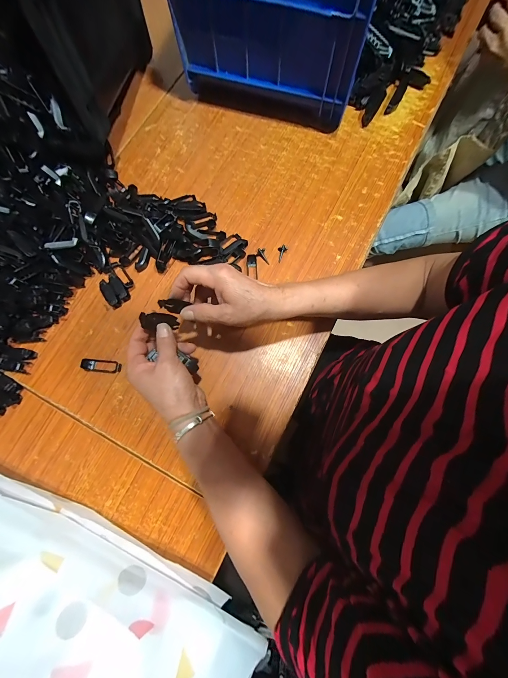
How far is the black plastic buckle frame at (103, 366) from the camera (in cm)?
38.9
